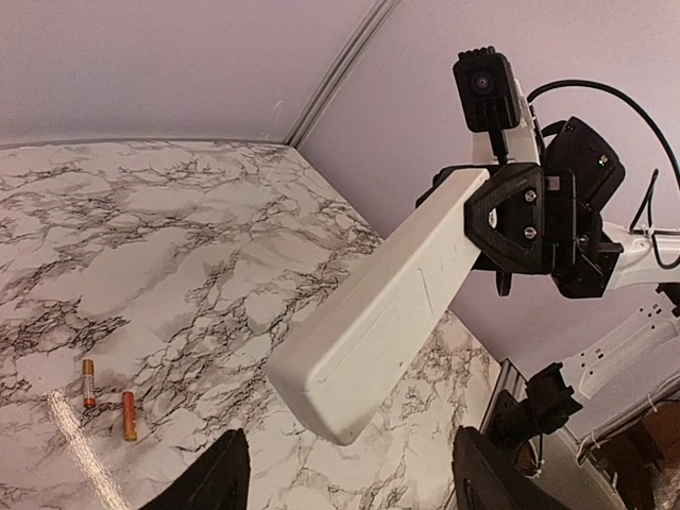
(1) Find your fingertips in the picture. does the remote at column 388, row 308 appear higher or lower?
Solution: In the picture, the remote at column 388, row 308 appears higher than the fingertips.
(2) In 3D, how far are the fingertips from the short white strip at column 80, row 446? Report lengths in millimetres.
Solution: It's 256mm.
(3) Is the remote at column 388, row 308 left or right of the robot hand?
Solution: It's right for the remote at column 388, row 308.
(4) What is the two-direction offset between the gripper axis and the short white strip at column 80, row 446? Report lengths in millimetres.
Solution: Move the gripper 212mm to the left and 130mm down.
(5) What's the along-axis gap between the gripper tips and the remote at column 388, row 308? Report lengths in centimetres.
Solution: 3.1cm.
